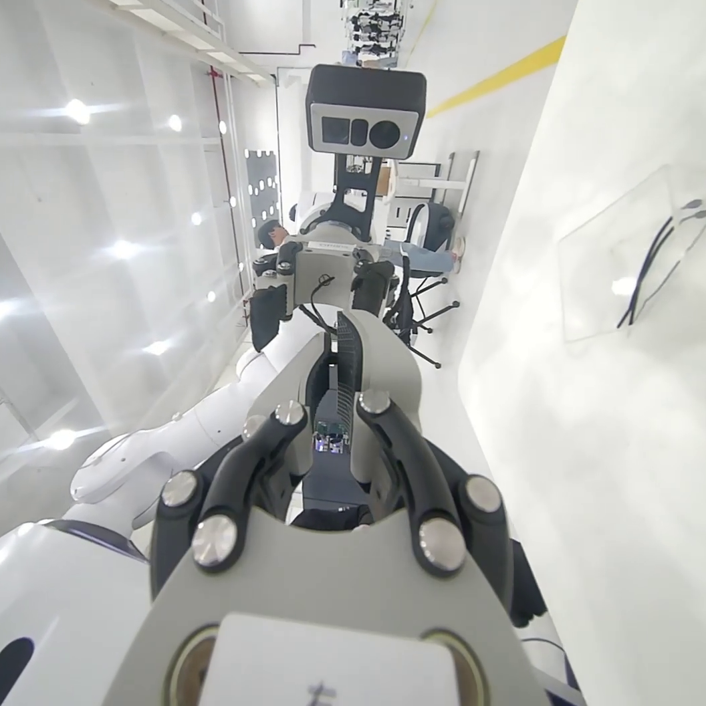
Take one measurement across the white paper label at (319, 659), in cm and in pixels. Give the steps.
True size ≈ 3.7 cm
Edge pixels: (211, 659), (452, 659)
Size in the image = 452 − 211 = 241 px
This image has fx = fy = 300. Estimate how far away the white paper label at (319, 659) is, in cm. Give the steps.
Depth = focal length × true size ÷ size in the image = 300 × 3.7 ÷ 241 = 4.6 cm
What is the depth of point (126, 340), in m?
4.195
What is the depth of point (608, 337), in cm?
24.5
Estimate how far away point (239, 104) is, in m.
5.871
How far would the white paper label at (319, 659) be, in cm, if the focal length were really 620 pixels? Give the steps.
Depth = focal length × true size ÷ size in the image = 620 × 3.7 ÷ 241 = 9.5 cm
